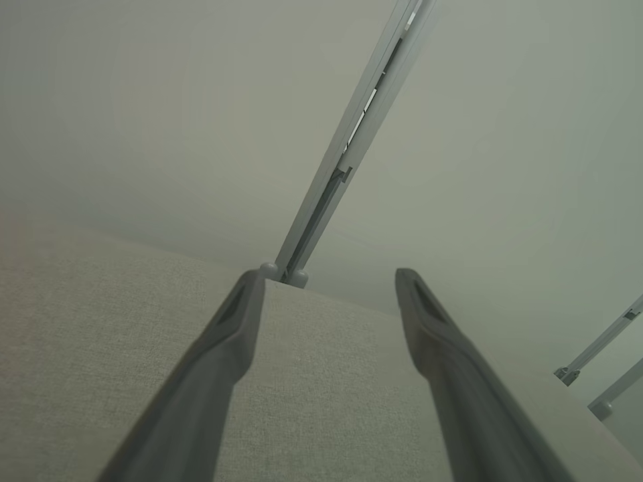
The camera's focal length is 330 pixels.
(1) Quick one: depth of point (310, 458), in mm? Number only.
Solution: 238
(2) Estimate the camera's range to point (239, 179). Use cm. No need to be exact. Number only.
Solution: 65
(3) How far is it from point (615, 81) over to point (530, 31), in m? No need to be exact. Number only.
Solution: 0.24
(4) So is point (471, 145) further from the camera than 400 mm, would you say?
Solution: yes
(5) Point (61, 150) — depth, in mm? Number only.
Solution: 586
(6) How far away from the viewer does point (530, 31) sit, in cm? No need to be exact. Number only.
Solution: 59
